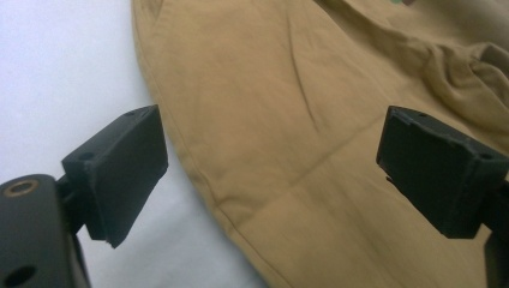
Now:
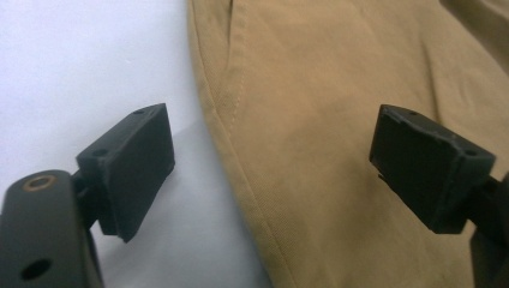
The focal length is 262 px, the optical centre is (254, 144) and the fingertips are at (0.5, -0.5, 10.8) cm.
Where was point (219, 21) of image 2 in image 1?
[151, 9]
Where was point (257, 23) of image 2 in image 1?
[180, 12]
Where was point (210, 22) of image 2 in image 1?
[143, 9]
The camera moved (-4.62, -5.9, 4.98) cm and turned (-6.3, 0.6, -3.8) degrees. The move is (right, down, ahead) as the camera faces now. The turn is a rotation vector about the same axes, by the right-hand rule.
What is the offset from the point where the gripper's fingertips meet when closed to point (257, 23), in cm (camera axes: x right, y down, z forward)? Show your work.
Match in image 1: (180, 12)
Lens distortion: small
Without the rotation = (180, 12) rotated by (6.3, -0.6, 3.8) degrees = (183, -32)
Disparity in x = 183 - 257 = -74 px
Pixels from centre = 183 - 254 = -71 px
Depth = (focal length * move right - pixels from centre * move ahead) / disparity = (262 * (-4.62) - (-71) * 4.98) / (-74) = (-1210.44 - (-353.58)) / (-74) = -856.86 / (-74) = 11.6 cm
Right of the camera = (x - centre x) * depth / focal length = (257 - 254) * 11.6 / 262 = 0.1 cm
Down from the camera = (y - centre y) * depth / focal length = (23 - 144) * 11.6 / 262 = -5.4 cm
From the fingertips = (right, down, depth) - fingertips = (0.1, -5.4, 11.6) - (0.5, -0.5, 10.8) = (-0.4, -4.9, 0.8) cm
Is that point where the fingertips would close? no
